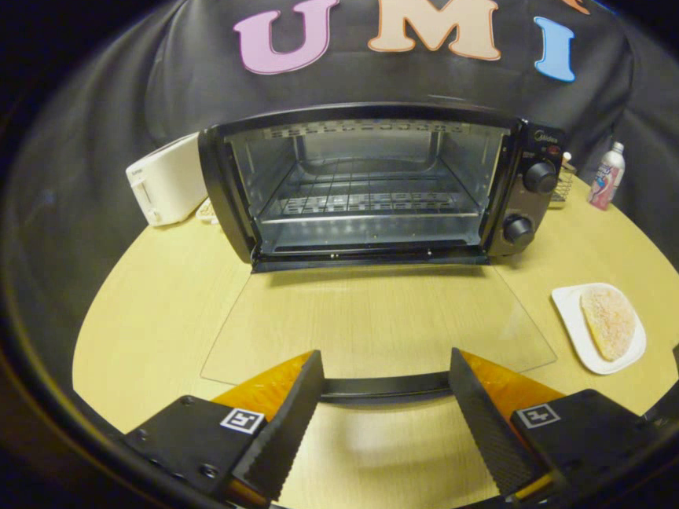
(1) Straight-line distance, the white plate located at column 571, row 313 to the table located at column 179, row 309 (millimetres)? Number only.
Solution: 471
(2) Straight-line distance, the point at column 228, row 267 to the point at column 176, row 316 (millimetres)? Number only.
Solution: 106
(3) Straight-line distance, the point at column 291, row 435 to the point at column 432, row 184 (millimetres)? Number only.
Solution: 373
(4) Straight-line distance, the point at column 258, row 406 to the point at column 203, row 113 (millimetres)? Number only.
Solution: 859
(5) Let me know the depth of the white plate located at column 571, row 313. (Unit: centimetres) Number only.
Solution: 19.0
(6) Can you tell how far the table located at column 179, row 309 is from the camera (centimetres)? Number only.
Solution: 28.0
